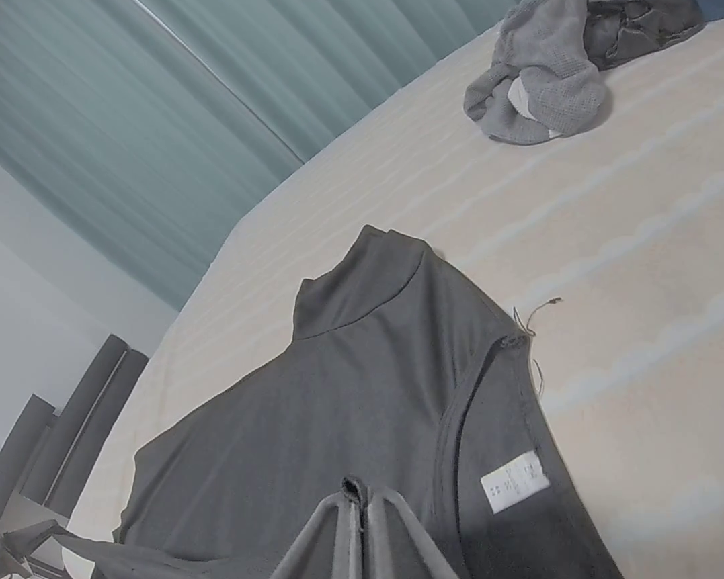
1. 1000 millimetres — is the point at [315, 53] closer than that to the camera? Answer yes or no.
No.
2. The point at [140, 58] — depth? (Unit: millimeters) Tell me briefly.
Close to 1336 millimetres.
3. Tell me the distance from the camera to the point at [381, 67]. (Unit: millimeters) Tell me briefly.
1330 millimetres.
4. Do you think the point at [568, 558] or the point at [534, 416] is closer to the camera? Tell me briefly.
The nearer one is the point at [568, 558].
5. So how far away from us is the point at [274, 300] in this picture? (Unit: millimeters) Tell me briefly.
The point at [274, 300] sits about 555 millimetres away.
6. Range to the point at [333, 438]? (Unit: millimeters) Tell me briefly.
The point at [333, 438] sits about 254 millimetres away.
